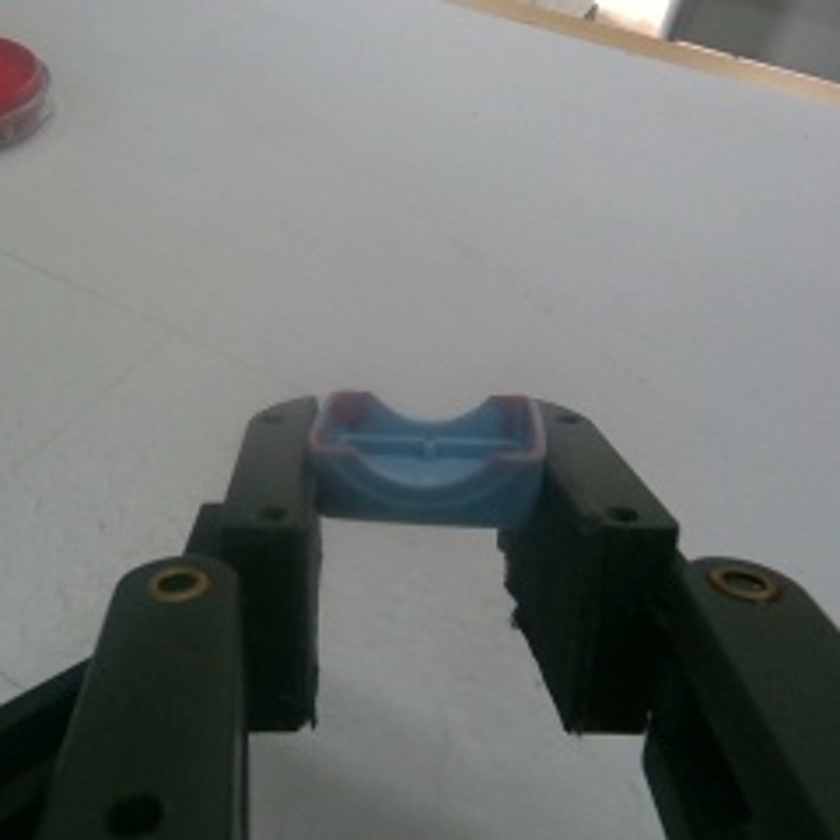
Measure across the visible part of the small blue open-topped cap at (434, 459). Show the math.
Physical size ≈ 2.3 cm
Edge pixels: (312, 457), (540, 462)
Apparent size = √((540 − 312)² + (462 − 457)²) = 228 px
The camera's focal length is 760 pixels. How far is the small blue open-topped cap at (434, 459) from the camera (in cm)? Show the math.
Depth = focal length × physical size / apparent size = 760 × 2.3 / 228 = 7.7 cm
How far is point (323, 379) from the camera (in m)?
0.20
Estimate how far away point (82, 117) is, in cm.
28.2
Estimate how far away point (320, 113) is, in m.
0.30
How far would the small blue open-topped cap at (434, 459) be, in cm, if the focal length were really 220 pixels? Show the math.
Depth = focal length × physical size / apparent size = 220 × 2.3 / 228 = 2.2 cm
